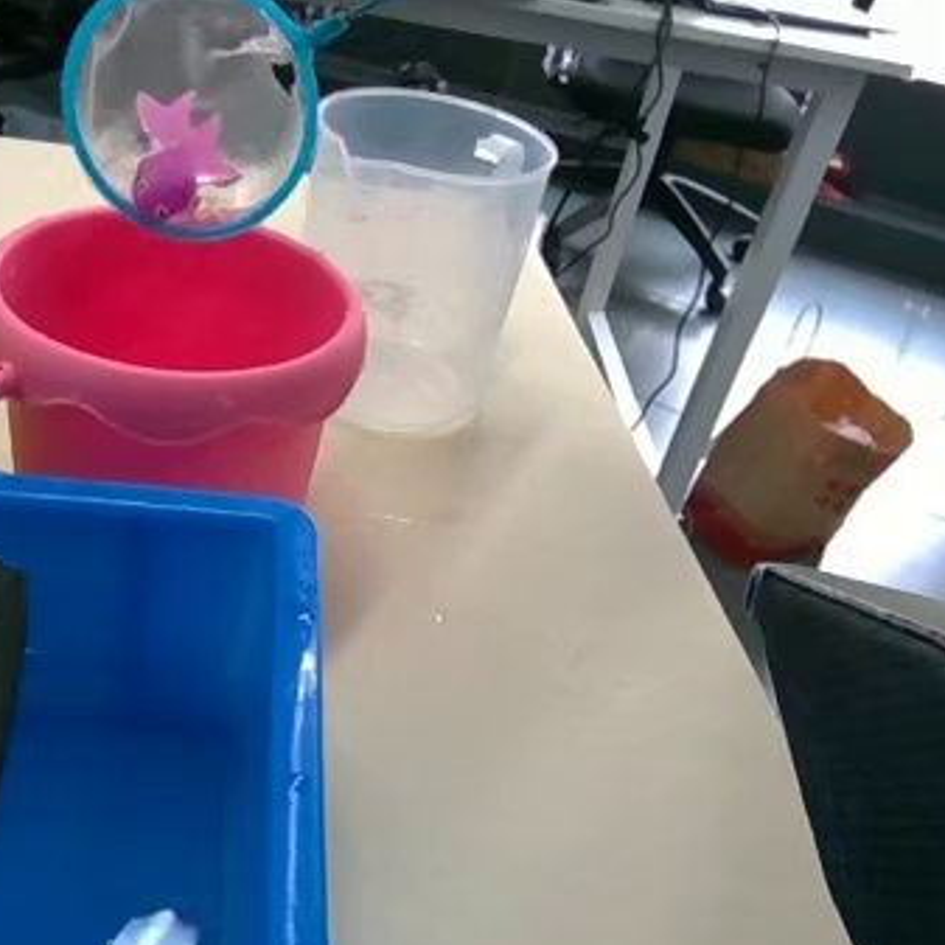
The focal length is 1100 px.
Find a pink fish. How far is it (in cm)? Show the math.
Location: (183, 164)
Opposite edges: (186, 93), (186, 211)
Size in the image = 211 − 93 = 118 px
Actual size ≈ 3.4 cm
Distance from the camera = focal length × actual size / size in the image = 1100 × 3.4 / 118 = 31.7 cm
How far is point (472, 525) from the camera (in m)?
0.424
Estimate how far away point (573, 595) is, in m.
0.396
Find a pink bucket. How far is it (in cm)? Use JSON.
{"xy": [85, 304], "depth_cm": 36.1}
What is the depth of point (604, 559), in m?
0.419
